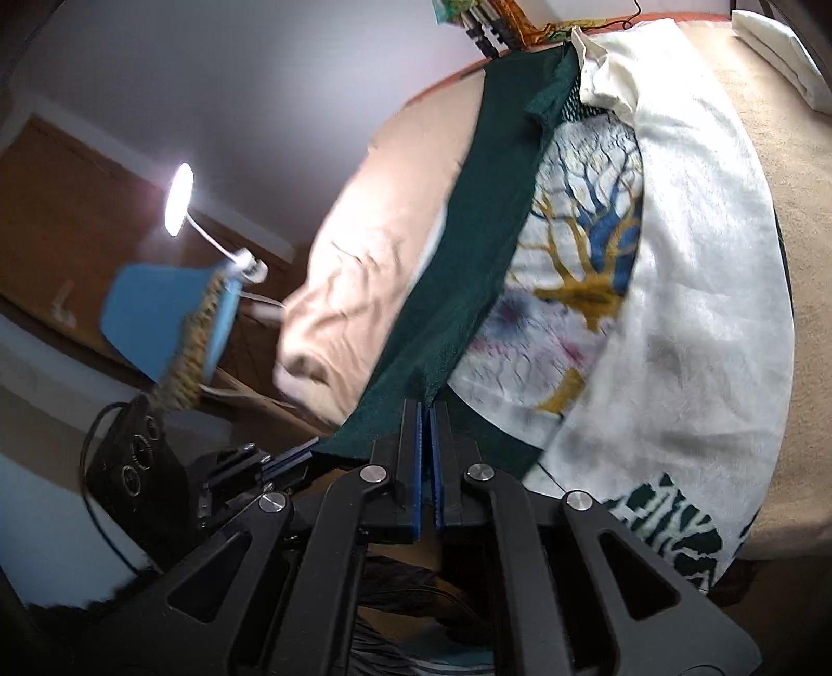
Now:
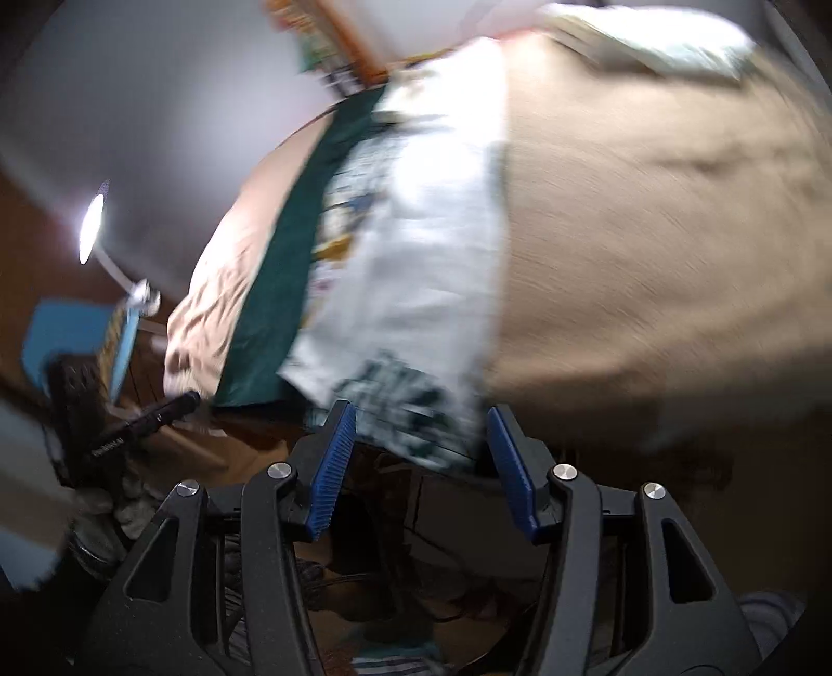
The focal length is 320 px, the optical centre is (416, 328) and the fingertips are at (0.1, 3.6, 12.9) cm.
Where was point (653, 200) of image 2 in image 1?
out of view
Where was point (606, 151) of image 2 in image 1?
out of view
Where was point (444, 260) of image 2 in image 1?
[740, 372]
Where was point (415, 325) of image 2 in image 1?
[701, 452]
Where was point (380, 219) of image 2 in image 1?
[653, 274]
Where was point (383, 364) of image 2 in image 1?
[663, 494]
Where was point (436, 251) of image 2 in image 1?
[731, 355]
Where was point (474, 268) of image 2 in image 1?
[769, 397]
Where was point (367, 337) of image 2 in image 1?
[641, 451]
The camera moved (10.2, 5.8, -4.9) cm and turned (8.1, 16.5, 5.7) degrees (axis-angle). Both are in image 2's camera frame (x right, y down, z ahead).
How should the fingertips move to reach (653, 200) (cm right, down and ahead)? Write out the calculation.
Match in image 1: out of view, so can't triangulate
Depth by eye ~ 11.8 cm
Right of the camera ~ 11.9 cm
Down from the camera ~ -6.4 cm
Offset = (right, down, depth) - fingertips = (11.9, -6.4, 11.8) - (0.1, 3.6, 12.9) = (11.8, -10.0, -1.1) cm
Between the fingers? no
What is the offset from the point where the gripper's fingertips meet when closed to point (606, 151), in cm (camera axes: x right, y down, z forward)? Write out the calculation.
Match in image 1: out of view, so can't triangulate
Depth by eye ~ 14.3 cm
Right of the camera ~ 11.2 cm
Down from the camera ~ -10.5 cm
Offset = (right, down, depth) - fingertips = (11.2, -10.5, 14.3) - (0.1, 3.6, 12.9) = (11.1, -14.1, 1.4) cm
Between the fingers? no
